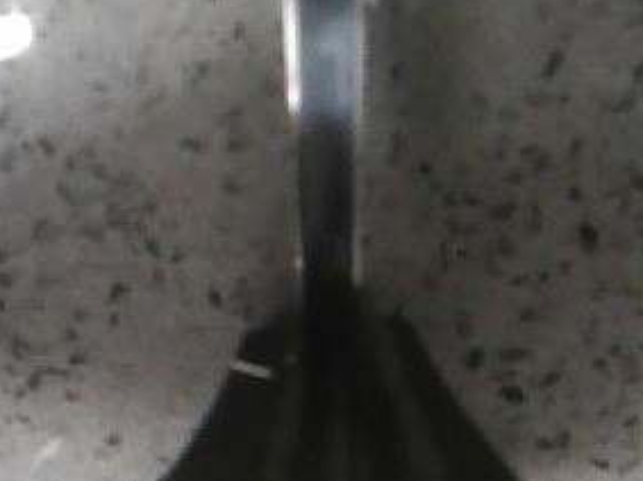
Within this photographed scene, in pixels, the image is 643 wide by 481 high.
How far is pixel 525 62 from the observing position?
0.375ft

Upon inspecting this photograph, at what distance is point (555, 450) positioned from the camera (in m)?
0.135

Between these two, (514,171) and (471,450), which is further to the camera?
(514,171)

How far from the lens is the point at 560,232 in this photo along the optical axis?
0.123 m

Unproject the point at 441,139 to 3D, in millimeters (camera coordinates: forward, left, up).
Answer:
(116, -13, 11)

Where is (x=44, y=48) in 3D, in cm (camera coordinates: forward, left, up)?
(10.7, 2.7, 1.9)

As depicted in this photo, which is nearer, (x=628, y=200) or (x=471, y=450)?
(x=471, y=450)

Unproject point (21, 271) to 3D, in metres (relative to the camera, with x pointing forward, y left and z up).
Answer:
(0.116, 0.031, -0.003)

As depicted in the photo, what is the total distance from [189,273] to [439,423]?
3.6 centimetres

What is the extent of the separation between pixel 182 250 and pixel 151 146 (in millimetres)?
12

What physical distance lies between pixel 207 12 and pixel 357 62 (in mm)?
16

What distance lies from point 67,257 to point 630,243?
0.200ft

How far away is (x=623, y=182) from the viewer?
0.121 meters

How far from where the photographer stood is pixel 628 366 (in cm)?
13.1

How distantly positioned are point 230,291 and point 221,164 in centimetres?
1.5

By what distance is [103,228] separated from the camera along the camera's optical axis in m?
0.116

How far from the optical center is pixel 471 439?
91 millimetres

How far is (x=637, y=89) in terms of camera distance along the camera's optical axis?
11.7 cm

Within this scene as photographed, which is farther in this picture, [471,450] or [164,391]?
[164,391]

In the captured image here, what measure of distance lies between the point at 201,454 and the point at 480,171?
0.046 meters

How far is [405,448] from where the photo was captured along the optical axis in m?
0.090
